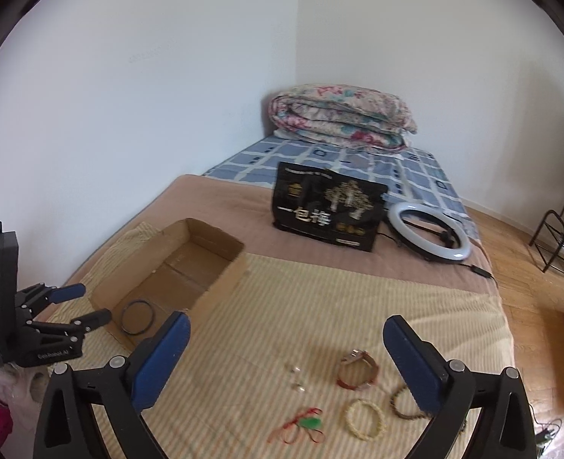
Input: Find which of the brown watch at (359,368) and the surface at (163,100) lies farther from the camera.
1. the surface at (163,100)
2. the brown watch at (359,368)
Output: 1
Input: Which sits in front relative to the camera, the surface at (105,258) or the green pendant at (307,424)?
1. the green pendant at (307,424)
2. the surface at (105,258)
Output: 1
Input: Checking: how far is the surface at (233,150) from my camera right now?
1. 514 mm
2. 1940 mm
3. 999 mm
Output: 3
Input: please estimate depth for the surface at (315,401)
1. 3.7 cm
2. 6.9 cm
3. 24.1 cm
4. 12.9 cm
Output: 3
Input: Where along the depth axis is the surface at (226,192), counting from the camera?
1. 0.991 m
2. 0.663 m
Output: 2
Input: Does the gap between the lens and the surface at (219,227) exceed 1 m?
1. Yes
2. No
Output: 2
